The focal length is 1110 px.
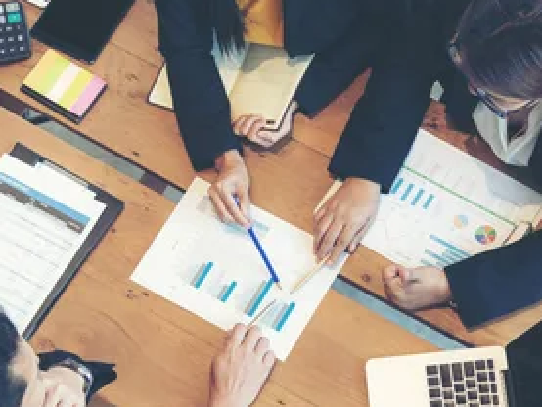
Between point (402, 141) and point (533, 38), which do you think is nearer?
point (533, 38)

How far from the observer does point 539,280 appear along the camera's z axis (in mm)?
1936

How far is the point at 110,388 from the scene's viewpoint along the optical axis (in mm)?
1943

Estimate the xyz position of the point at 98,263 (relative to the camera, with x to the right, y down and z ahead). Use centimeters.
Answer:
(-31, 11, 204)

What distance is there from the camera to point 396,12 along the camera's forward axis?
7.14 feet

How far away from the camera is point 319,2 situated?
2110mm

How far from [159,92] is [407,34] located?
495 millimetres

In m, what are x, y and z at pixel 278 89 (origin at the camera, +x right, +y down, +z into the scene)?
(0.02, -0.22, 2.17)

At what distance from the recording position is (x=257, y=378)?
6.26 ft

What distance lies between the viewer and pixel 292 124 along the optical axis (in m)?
2.15

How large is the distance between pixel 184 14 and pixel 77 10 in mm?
267

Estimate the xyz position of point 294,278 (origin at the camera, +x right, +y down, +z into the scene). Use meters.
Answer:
(0.04, 0.14, 2.01)

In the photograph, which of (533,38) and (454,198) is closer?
(533,38)

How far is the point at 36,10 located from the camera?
2.26 m

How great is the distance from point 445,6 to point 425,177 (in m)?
0.32

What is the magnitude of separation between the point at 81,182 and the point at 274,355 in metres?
0.50

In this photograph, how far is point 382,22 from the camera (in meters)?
2.19

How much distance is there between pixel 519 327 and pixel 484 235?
0.18 m

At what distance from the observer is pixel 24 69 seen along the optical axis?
2214 millimetres

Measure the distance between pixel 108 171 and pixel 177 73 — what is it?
23 cm

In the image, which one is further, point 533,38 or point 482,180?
point 482,180
